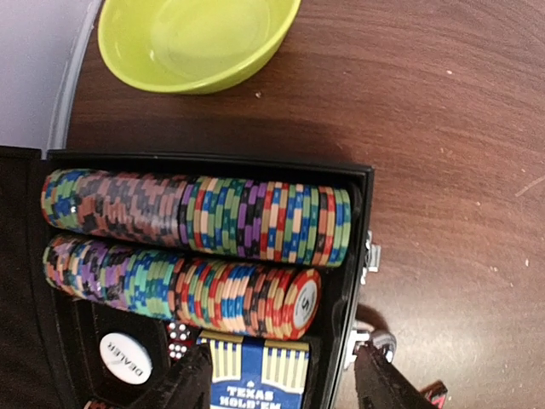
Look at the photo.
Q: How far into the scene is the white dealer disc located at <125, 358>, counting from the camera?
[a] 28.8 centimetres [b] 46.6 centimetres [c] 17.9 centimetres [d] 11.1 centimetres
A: c
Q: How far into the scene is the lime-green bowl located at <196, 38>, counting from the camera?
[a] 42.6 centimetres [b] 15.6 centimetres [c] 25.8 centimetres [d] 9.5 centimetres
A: b
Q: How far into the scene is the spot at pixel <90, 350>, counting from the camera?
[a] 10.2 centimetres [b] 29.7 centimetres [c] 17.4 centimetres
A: c
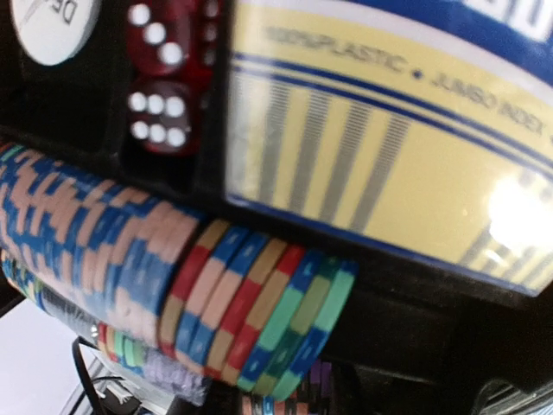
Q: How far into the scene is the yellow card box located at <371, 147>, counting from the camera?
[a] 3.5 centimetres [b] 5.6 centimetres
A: a
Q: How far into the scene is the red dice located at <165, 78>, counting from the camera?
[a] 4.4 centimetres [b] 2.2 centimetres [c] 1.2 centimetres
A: a
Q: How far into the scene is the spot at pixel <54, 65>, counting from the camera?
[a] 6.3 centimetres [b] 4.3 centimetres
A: a
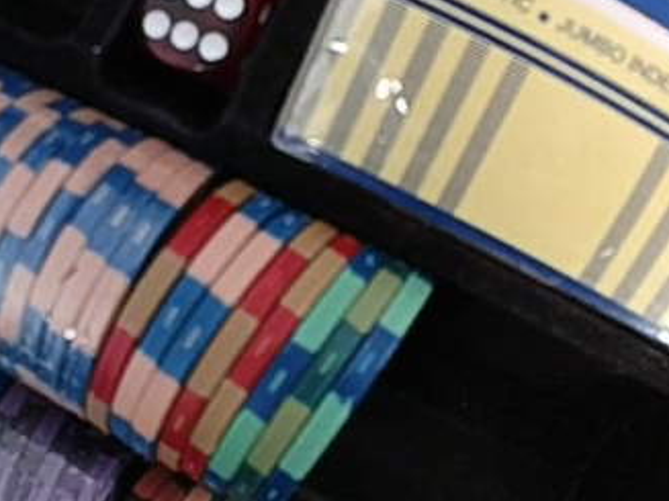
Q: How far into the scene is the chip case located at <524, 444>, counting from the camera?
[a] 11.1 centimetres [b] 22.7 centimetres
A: a
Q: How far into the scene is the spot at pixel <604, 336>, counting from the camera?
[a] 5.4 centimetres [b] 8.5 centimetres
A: b
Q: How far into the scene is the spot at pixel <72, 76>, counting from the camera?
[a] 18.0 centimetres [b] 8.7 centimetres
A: b
